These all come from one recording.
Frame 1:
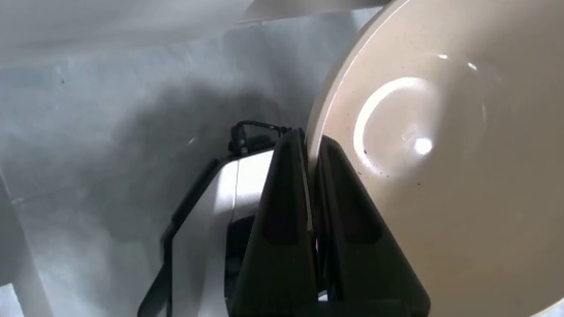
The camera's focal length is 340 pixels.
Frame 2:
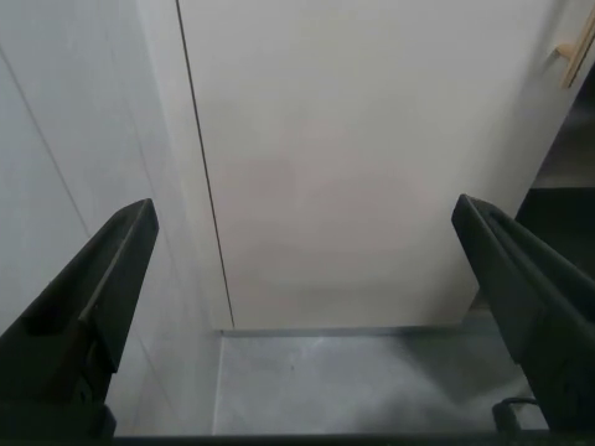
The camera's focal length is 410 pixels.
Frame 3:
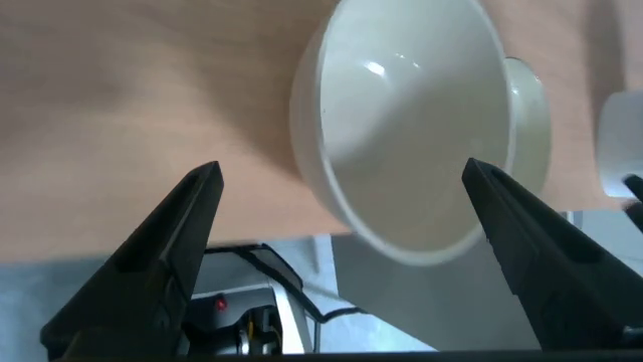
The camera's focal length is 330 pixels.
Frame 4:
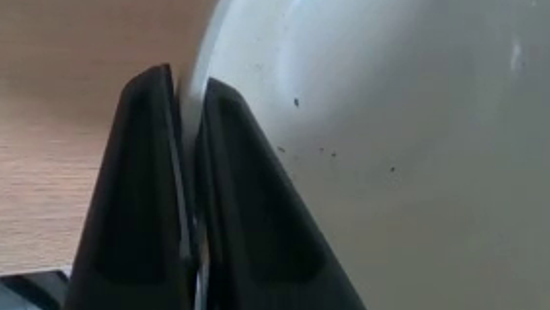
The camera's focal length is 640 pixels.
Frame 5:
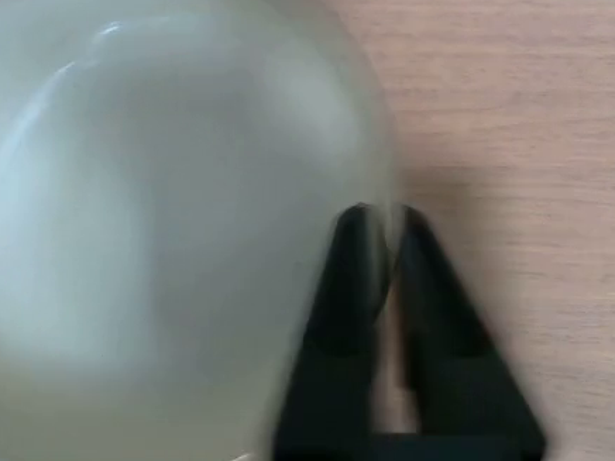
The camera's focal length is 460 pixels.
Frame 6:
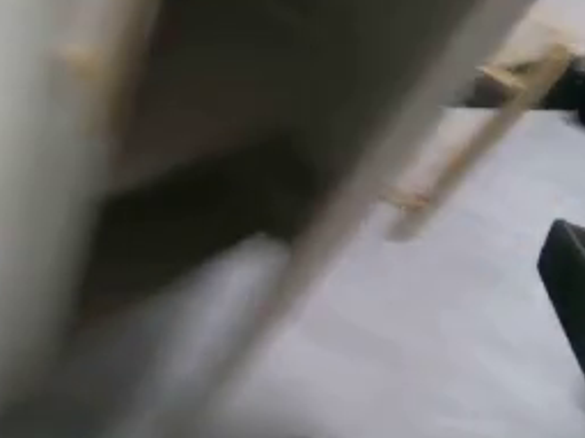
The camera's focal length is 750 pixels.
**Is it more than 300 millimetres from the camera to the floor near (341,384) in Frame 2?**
Yes

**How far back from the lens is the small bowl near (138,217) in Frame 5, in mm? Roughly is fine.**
~154 millimetres

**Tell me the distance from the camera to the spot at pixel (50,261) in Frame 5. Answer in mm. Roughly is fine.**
~159 millimetres

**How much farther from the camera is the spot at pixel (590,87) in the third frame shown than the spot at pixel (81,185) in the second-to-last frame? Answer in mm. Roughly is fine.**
227 millimetres

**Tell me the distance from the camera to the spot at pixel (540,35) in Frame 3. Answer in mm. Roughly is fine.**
~299 millimetres

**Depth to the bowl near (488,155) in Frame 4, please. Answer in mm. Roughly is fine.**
~186 millimetres

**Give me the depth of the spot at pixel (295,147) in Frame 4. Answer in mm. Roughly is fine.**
~163 millimetres

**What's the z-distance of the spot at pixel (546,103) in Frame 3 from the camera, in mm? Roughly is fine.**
~301 millimetres

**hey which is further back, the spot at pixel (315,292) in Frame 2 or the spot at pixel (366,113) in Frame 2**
The spot at pixel (315,292) in Frame 2

